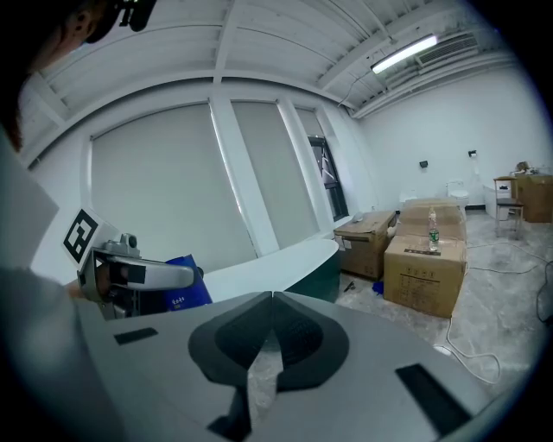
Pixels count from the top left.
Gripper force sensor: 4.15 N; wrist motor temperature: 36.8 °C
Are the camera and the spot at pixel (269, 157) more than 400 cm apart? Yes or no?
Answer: No
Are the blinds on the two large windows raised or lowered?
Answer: The blinds on the two large windows are lowered.
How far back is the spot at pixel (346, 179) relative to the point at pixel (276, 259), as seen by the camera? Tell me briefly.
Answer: By about 74 cm.
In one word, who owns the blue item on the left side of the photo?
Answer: Unknown
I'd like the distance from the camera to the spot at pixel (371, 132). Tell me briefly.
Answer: Maybe 230 cm.
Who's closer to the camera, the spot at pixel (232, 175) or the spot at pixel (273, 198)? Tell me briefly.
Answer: Closer: the spot at pixel (232, 175)
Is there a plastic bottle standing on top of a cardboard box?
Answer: Yes, there is.
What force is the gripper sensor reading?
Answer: The gripper force sensor reads 4.15 N.
